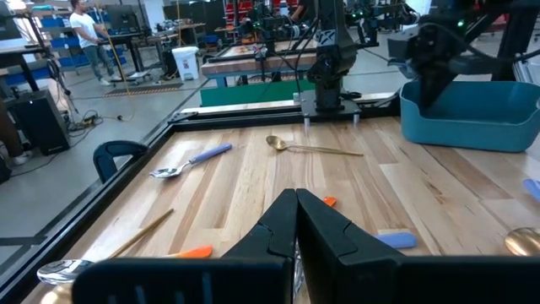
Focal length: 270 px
Is the point at (475, 231) nearer to the camera than the point at (400, 58), or the other way round? -> the point at (475, 231)
I wonder if the point at (256, 235) is further away from the camera than the point at (84, 228). (yes/no) -> no
Let me know the depth of the point at (442, 224). -> I'd estimate 30.6 centimetres.
